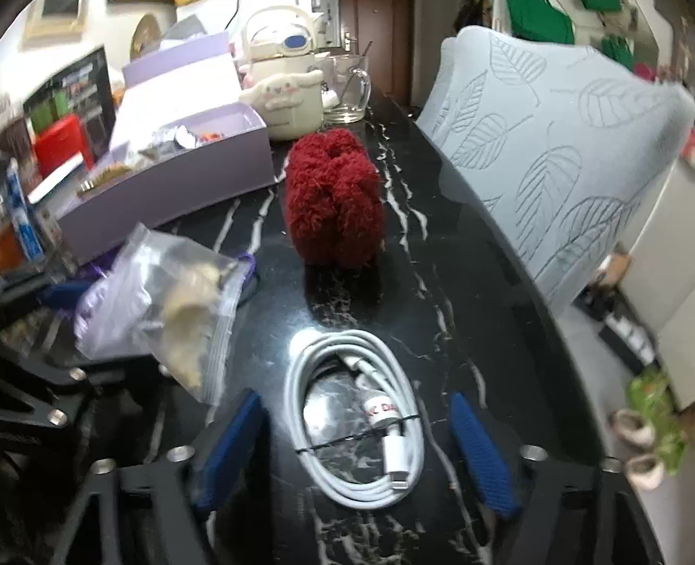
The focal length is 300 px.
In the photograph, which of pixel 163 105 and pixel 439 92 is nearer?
pixel 163 105

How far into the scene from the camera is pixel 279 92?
0.284m

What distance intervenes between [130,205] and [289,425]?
0.236m

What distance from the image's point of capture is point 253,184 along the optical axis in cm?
25.5

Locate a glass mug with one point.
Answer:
(348, 91)

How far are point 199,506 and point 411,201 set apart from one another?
237mm

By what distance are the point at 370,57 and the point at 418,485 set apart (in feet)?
13.512

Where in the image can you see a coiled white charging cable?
(344, 341)

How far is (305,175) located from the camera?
0.137 m

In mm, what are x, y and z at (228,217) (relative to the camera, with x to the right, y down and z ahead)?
(-98, -55, 230)

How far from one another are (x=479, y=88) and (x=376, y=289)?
436mm

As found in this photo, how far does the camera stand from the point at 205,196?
241mm

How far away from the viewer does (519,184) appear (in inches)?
12.26

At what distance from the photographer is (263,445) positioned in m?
0.106

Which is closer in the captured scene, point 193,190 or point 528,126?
point 193,190

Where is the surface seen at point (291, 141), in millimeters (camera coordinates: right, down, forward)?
(-73, -183, 351)

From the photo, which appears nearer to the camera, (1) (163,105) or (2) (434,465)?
(2) (434,465)

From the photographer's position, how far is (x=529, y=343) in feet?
0.446

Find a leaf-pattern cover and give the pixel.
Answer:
[556,149]

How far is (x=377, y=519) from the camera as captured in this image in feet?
0.276
